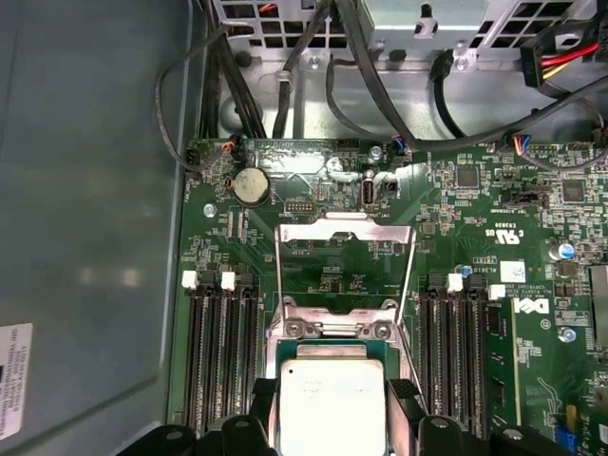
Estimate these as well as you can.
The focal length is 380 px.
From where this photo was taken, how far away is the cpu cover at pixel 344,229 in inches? 6.4
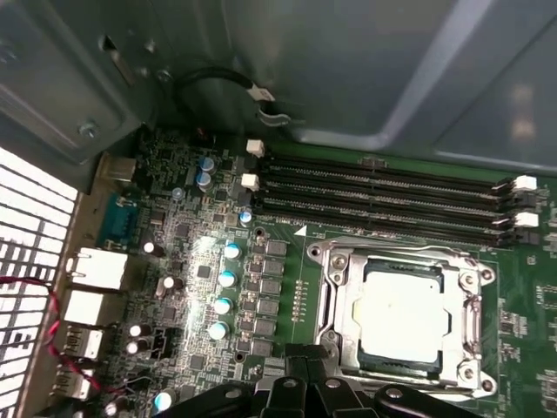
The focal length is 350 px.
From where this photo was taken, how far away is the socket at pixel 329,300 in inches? 7.1
